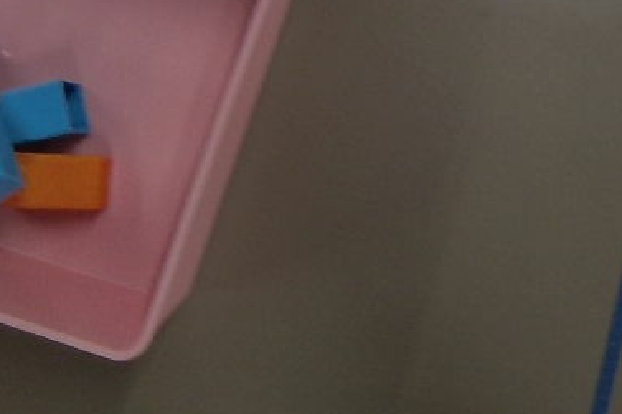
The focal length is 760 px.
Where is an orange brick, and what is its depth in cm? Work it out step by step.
Position in the image: (58, 180)
Endpoints: (57, 210), (60, 154)
Size in the image = √((60 - 57)² + (210 - 154)²) = 56 px
Physical size ≈ 3.2 cm
Depth = focal length × physical size / size in the image = 760 × 3.2 / 56 = 43.4 cm
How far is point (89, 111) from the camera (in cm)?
46.8
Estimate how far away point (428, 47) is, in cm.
47.6
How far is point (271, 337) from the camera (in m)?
0.459
